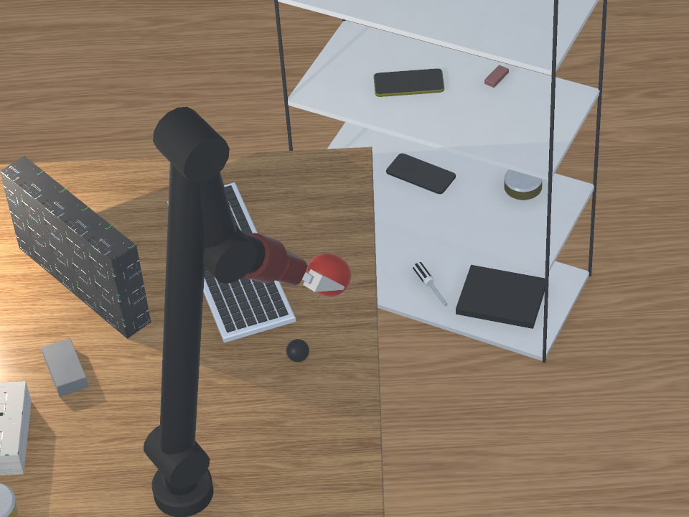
From the viewpoint of this shot, is the ball at (297, 350) under 1.6 m away?
Options: Yes | No
No
Report the point-to-point distance between the ball at (297, 350) and the spot at pixel (212, 222).
Options: 0.13 m | 0.36 m | 0.60 m | 0.22 m
0.60 m
How far is the box at (77, 246) from me, looking through this camera?
Options: 5.91 m | 3.33 m | 1.87 m
3.33 m
